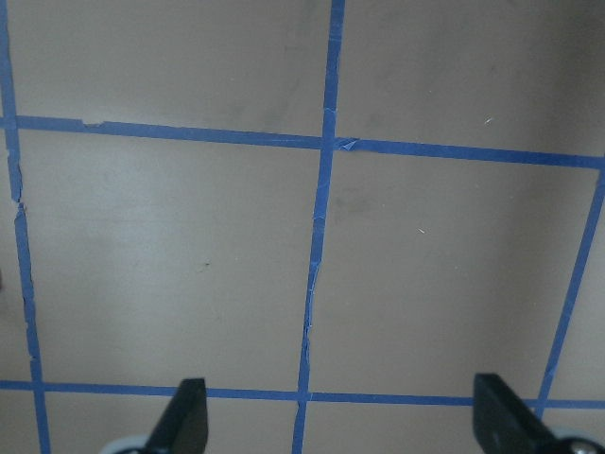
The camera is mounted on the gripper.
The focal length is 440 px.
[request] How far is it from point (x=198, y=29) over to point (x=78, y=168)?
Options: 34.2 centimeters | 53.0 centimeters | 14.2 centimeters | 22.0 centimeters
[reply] 14.2 centimeters
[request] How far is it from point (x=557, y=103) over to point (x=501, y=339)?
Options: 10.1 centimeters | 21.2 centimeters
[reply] 21.2 centimeters
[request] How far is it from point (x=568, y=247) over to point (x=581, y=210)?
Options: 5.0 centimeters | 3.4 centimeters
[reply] 3.4 centimeters
